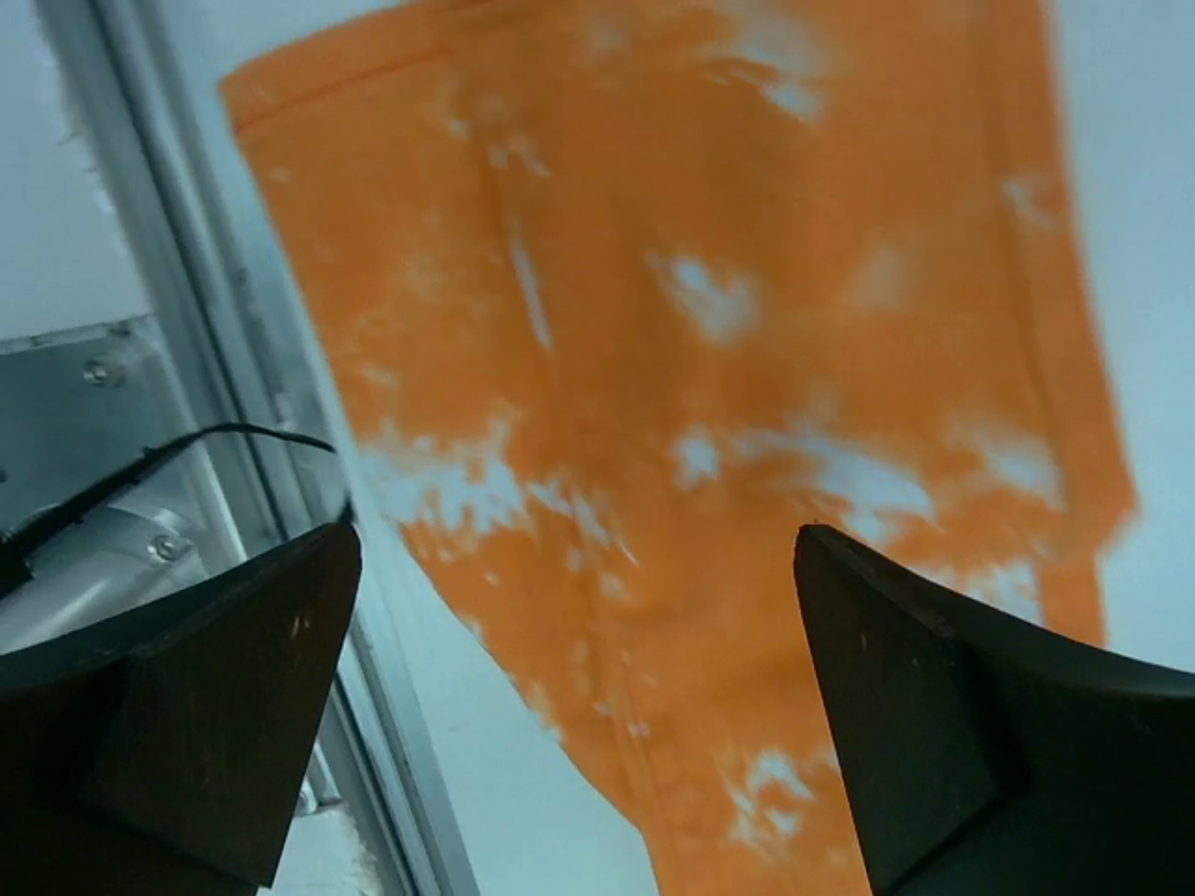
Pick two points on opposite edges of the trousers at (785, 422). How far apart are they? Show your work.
True size ≈ 22.4 cm
Opposite edges: (377, 494), (1103, 367)
Size in pixels = sqrt((1103 - 377)^2 + (494 - 367)^2) = 737 px
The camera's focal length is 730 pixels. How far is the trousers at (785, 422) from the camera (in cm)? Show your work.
Depth = focal length * true size / size in pixels = 730 * 22.4 / 737 = 22.2 cm
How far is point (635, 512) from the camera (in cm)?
23.4
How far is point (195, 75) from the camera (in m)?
0.204
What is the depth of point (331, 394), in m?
0.234
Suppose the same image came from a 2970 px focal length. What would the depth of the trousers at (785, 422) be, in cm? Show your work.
Depth = focal length * true size / size in pixels = 2970 * 22.4 / 737 = 90.3 cm
